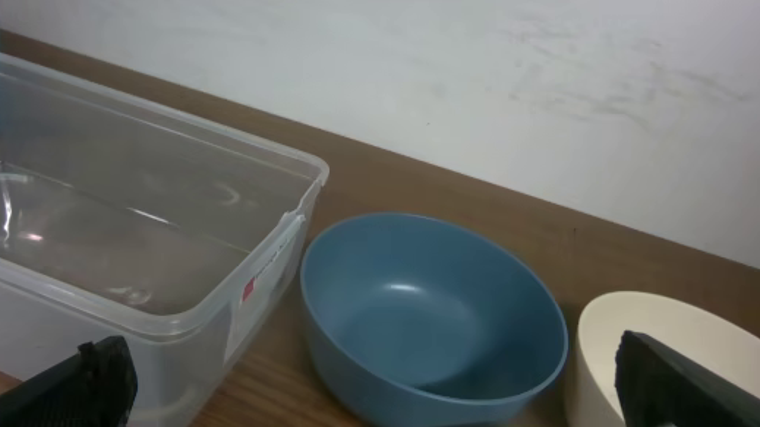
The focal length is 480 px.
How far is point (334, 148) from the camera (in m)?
0.618
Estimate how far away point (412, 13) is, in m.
0.569
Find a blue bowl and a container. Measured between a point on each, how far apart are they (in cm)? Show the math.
Blue bowl: at (437, 338), depth ≈ 35.0 cm
Container: at (106, 214), depth ≈ 39.3 cm
Difference across the image ≈ 28.3 cm
Depth difference = 39.3 - 35.0 = 4.3 cm
Straight-line distance = √(difference across the image² + depth difference²) = √(28.3² + 4.3²) = 28.6 cm
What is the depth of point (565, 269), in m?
0.483
